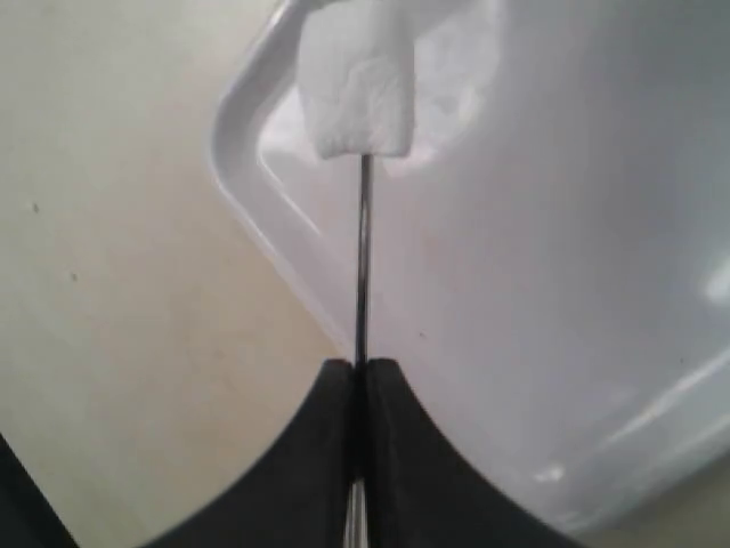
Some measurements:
1. Answer this for the image: point column 371, row 472 closer to the camera than point column 337, row 338?
yep
2. What's the depth of point column 719, row 75 in this frame, in mm? Number only.
144
3. Work out how much farther point column 26, row 464 lies from the camera than point column 339, row 71 does. Use mm. Number only.
205
4. Please tell me the depth of point column 372, row 96 as seen from the camera. Use mm. Number only.
99
5. What's the as-the-crow-flies distance from point column 371, row 472 to point column 339, row 71, in mm? Number only.
68
